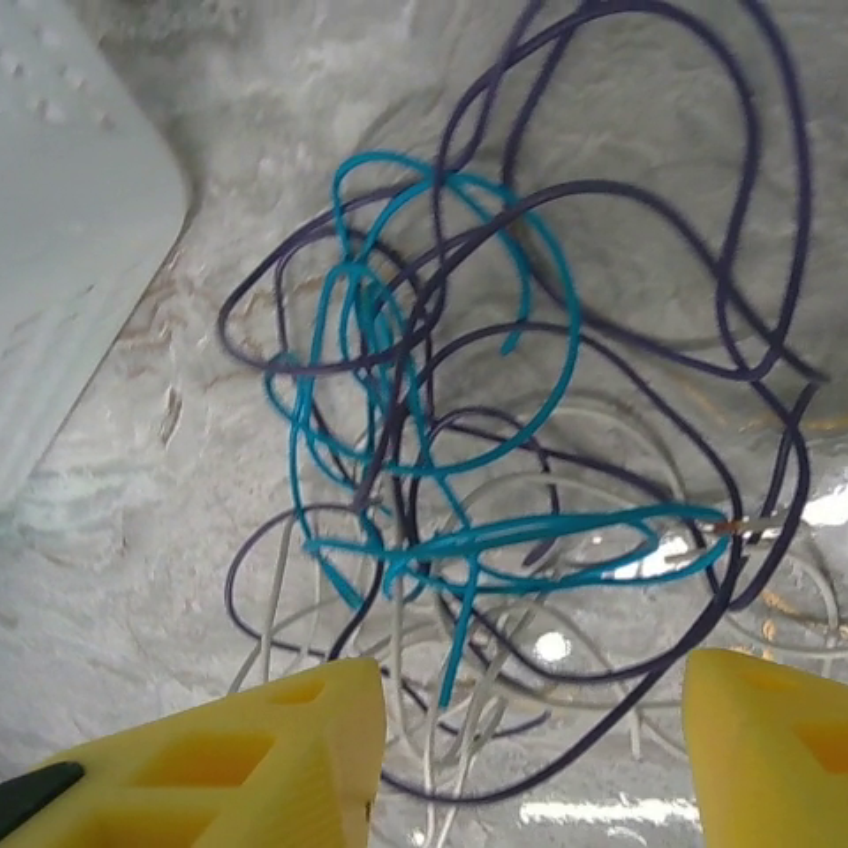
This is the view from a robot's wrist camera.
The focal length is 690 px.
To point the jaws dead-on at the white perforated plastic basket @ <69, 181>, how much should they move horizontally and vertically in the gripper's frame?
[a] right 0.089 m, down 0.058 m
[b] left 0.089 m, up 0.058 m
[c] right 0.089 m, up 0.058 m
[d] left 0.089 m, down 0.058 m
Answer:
[b]
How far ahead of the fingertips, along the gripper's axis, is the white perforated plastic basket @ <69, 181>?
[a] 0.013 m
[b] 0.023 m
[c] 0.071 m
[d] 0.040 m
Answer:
[c]
